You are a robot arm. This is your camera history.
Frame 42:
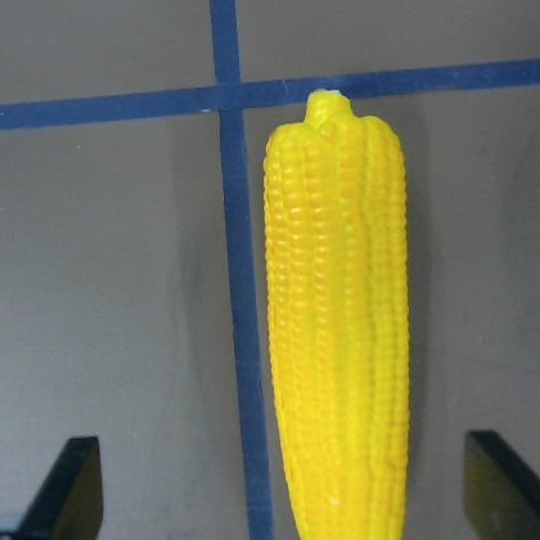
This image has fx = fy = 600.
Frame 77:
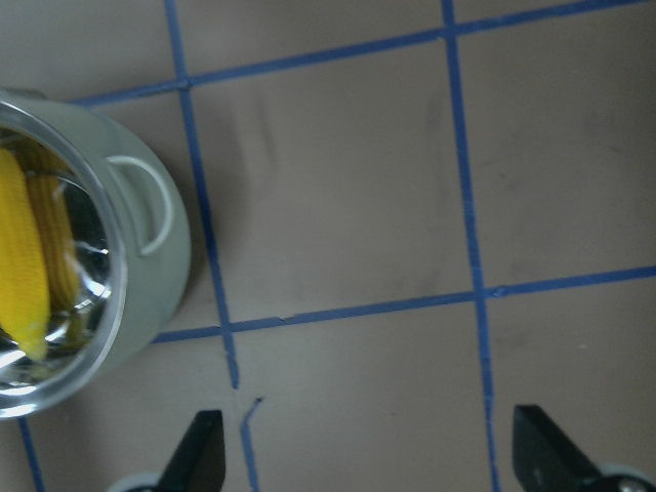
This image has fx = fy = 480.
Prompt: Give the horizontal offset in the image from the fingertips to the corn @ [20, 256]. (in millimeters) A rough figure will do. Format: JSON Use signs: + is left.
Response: {"left_mm": 265}

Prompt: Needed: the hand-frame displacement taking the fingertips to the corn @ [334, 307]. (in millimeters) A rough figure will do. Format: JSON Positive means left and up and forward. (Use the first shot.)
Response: {"left_mm": -20, "up_mm": 31, "forward_mm": 33}

